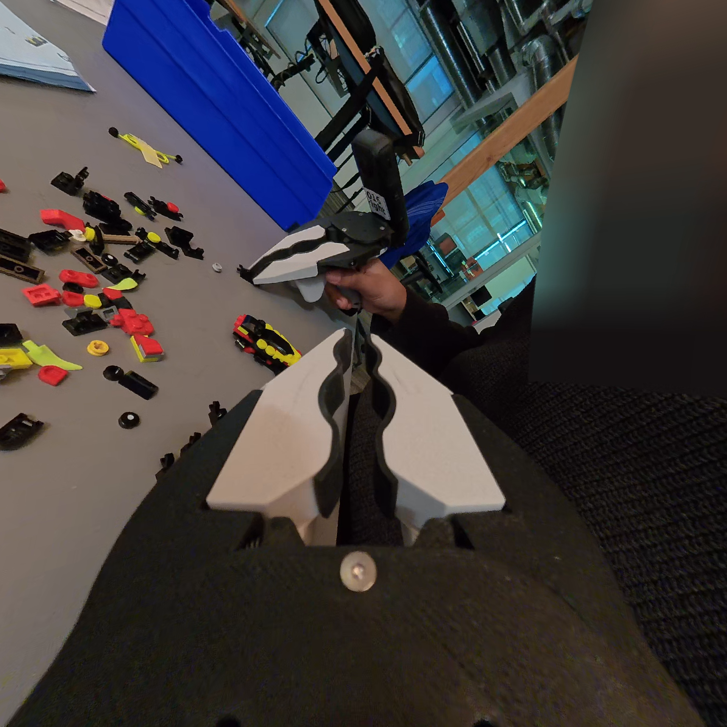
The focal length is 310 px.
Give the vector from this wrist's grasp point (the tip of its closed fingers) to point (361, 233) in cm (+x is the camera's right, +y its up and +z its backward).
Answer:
(-0.2, 12.8, -17.9)

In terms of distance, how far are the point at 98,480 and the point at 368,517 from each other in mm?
158

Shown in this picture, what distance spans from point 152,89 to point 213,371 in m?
0.397

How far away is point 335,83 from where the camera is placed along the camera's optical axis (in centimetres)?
187.7

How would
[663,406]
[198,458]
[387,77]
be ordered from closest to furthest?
[198,458] < [663,406] < [387,77]

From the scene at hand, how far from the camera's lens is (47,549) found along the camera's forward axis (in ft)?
0.344

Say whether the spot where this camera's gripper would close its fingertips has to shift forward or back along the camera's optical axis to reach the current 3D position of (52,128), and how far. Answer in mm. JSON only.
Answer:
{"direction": "forward", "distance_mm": 64}

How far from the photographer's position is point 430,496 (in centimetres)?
6.6

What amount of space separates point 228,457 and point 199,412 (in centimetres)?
12.3

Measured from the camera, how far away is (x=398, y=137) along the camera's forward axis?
153.8cm

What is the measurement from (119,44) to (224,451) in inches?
20.38

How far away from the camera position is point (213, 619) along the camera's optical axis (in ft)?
0.147

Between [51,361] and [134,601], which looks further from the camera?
[51,361]

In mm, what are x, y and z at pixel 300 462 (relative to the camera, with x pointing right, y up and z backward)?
(-15, -24, -73)

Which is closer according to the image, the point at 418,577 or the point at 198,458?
the point at 418,577

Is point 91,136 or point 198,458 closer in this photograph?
point 198,458

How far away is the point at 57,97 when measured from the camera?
0.782 feet

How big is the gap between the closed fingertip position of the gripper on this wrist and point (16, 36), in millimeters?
361

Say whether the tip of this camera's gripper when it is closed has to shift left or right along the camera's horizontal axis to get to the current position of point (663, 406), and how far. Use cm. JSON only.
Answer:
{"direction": "right", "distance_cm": 16.3}

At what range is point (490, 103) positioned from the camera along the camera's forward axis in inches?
145.96

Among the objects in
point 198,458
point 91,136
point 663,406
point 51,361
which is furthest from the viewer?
point 91,136

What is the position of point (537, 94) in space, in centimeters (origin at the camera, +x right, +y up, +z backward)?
(129.5, 200.2, -227.0)

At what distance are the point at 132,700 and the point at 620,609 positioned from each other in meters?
0.072

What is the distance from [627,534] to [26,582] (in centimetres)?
25.1

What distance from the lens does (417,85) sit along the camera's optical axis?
480.5 centimetres

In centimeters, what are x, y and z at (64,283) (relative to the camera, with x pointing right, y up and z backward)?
(-15.7, 4.2, -16.1)

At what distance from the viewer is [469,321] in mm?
4934
